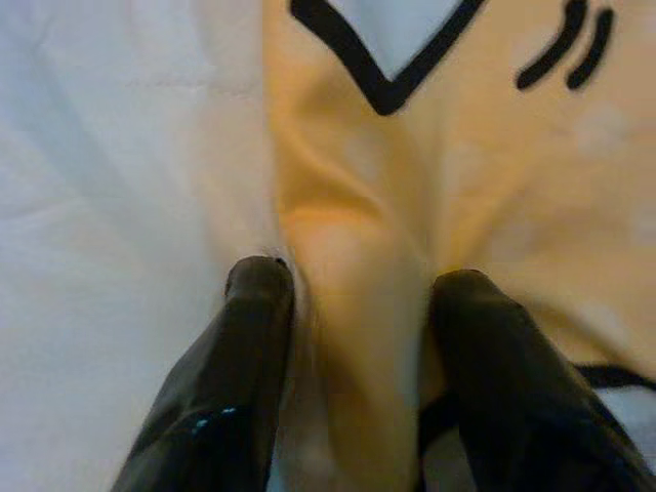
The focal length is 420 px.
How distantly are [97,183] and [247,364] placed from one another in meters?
0.07

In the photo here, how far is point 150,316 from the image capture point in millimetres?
98

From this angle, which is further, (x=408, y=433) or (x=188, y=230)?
(x=188, y=230)

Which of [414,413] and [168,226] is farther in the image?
[168,226]

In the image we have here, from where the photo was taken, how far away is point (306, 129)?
0.281 feet

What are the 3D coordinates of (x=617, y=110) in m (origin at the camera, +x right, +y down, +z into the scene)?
(0.069, -0.033, 0.100)

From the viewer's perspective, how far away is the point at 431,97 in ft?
0.31

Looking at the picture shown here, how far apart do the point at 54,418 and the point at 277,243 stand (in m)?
0.06

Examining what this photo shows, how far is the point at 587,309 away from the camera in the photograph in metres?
0.09

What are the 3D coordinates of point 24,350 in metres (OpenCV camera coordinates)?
(-0.064, 0.021, 0.088)

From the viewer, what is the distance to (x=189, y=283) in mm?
98

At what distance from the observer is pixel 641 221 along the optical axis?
0.10 m

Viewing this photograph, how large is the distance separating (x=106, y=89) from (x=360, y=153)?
0.07 metres

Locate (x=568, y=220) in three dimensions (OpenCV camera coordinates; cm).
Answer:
(5.6, -0.6, 9.8)

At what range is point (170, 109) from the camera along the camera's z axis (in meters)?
0.10

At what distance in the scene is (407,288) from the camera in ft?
0.28

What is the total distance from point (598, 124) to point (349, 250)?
7.0 cm

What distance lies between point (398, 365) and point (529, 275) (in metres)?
0.04

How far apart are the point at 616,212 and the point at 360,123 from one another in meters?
0.06

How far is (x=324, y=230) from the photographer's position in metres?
0.09
